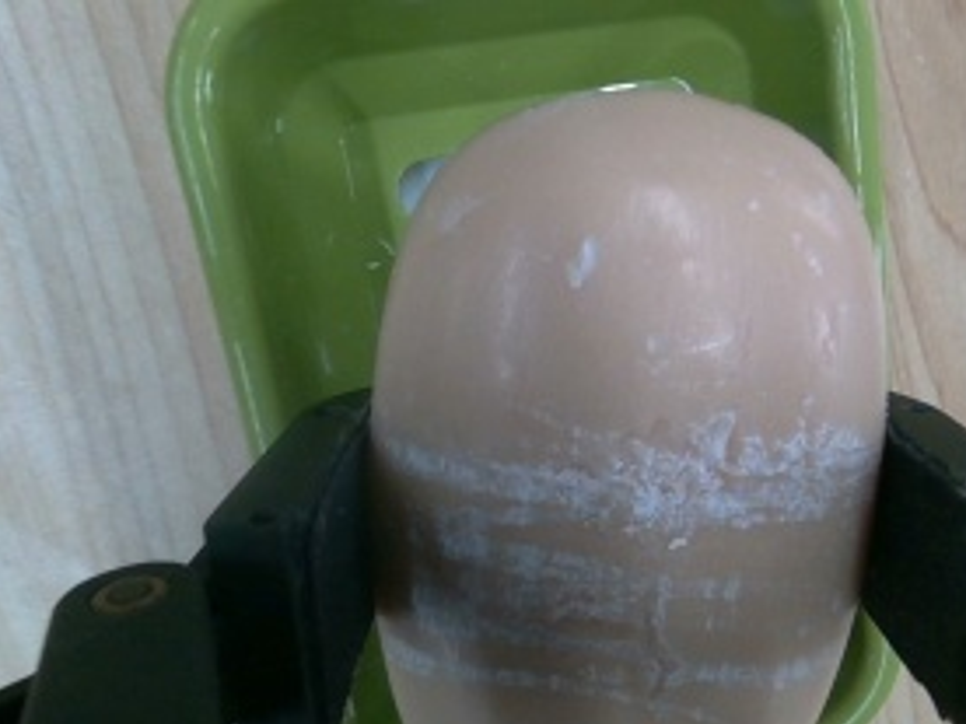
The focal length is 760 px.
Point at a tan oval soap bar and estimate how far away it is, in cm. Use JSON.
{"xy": [628, 421], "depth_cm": 6.1}
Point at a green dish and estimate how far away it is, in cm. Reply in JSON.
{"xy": [330, 92], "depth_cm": 11.2}
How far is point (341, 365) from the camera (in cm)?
11.5
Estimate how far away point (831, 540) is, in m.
0.07
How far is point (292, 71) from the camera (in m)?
0.10
